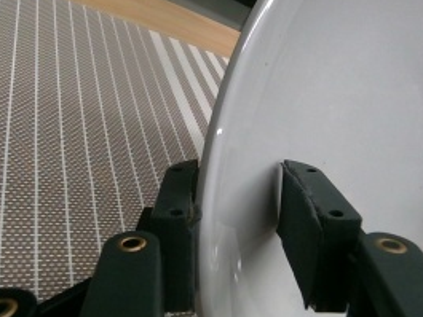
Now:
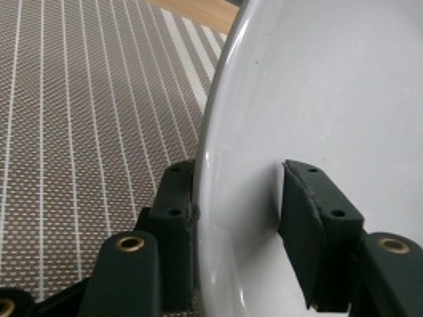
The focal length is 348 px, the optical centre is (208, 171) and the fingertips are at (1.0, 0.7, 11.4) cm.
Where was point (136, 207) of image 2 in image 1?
[125, 222]
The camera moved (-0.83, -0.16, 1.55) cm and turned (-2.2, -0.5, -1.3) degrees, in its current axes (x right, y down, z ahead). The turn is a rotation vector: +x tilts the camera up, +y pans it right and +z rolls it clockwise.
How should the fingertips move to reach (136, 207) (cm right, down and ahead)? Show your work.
Same point in image 1: (125, 222)
Lens distortion: small
With the camera's turn undone = (125, 222) rotated by (2.2, 0.5, 1.3) degrees = (128, 206)
Shift in x = 128 - 136 = -8 px, too small to triangulate
Depth ≈ 15.8 cm
Right of the camera = (x - centre x) · depth / focal length = (136 - 208) · 15.8 / 348 = -3.3 cm
Down from the camera = (y - centre y) · depth / focal length = (207 - 171) · 15.8 / 348 = 1.6 cm
From the fingertips = (right, down, depth) - fingertips = (-3.3, 1.6, 15.8) - (1.0, 0.7, 11.4) = (-4.3, 0.9, 4.4) cm
Between the fingers? no
